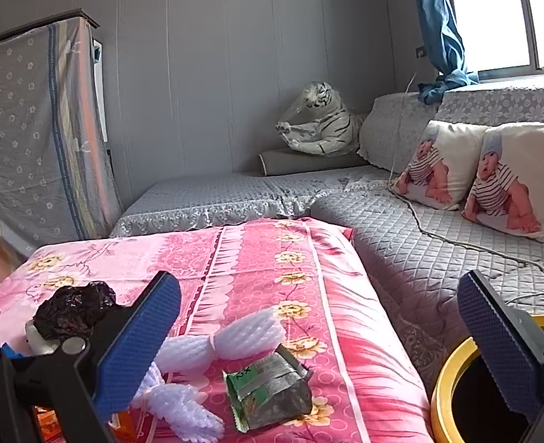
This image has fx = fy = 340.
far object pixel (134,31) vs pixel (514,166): Pixel (134,31).
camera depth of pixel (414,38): 2.1m.
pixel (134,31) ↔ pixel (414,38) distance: 2.1m.
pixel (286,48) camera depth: 2.3m.
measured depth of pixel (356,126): 2.3m.
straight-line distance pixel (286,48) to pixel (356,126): 0.8m.
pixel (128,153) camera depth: 2.4m.
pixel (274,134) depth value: 2.5m.
